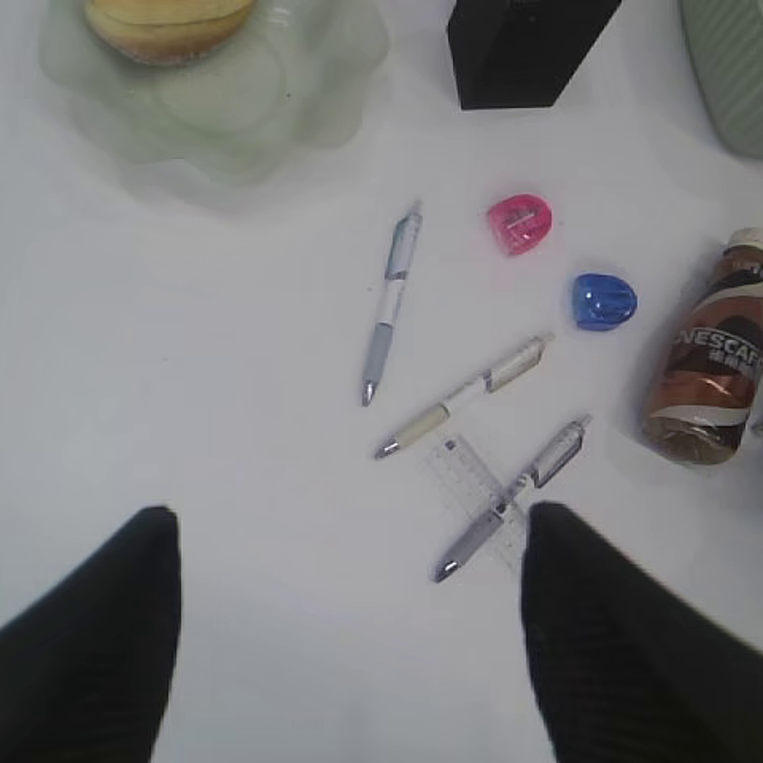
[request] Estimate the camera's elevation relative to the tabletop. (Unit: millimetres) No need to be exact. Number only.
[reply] 480
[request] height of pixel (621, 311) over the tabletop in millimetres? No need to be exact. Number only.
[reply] 19
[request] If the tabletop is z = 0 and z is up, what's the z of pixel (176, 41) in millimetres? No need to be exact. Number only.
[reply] 42
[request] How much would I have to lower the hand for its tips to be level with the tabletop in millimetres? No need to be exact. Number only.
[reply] 357
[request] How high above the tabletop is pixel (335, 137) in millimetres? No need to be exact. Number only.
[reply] 18
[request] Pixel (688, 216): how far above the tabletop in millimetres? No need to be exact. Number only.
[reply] 0
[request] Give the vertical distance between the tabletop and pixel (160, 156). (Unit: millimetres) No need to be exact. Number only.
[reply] 17
